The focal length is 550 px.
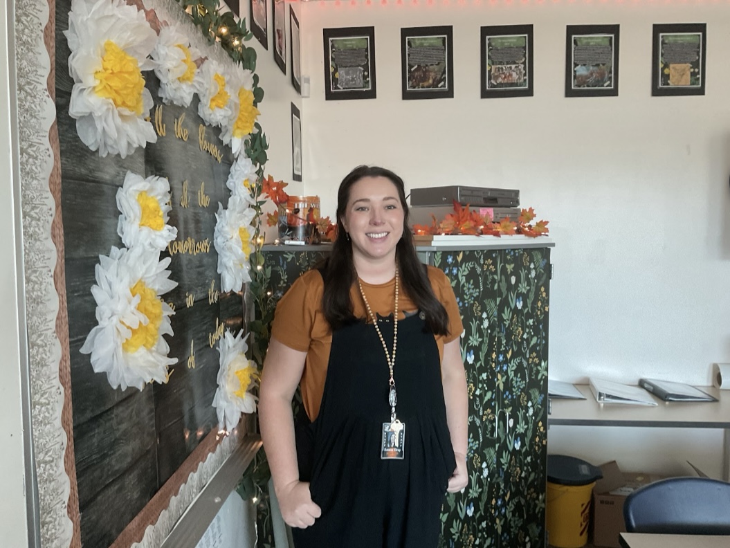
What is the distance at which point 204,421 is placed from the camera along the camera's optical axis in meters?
1.27

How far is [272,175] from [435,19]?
4.33 ft

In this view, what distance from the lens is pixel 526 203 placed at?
2908mm

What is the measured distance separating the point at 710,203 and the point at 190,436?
9.17 feet

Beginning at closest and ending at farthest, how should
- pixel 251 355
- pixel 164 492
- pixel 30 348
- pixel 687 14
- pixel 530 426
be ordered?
pixel 30 348, pixel 164 492, pixel 251 355, pixel 530 426, pixel 687 14

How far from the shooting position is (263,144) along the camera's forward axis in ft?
5.18

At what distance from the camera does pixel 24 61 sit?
0.64m

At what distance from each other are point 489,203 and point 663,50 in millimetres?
1498

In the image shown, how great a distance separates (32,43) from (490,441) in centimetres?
183

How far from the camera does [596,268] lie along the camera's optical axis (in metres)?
2.89

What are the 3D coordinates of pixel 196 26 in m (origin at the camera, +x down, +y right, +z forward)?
(-0.54, -0.37, 1.20)

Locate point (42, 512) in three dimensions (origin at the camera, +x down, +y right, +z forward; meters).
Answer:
(0.30, -0.40, 0.68)

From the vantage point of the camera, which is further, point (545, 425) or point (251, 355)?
point (545, 425)

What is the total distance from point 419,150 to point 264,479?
185cm

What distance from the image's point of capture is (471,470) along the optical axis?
1.95 m

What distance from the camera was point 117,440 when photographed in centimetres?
89

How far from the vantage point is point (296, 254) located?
1.68 meters

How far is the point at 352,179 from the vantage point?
53.3 inches

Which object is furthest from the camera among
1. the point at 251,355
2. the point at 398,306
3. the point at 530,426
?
the point at 530,426

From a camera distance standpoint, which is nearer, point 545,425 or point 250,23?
point 250,23

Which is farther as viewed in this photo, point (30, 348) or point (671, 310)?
point (671, 310)

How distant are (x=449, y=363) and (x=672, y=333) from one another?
199 centimetres

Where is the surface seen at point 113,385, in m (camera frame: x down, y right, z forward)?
(0.17, -0.39, 0.84)
